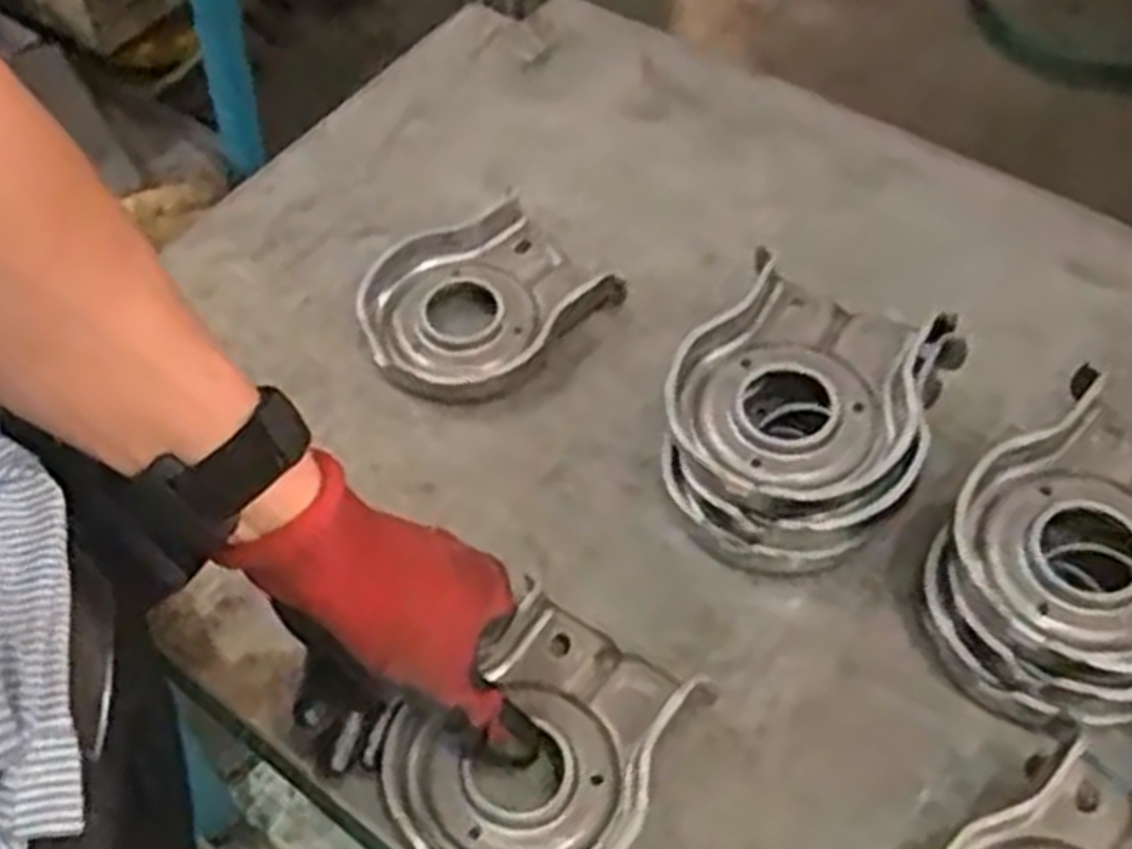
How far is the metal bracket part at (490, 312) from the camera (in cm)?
62.1
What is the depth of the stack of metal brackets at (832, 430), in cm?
54.0
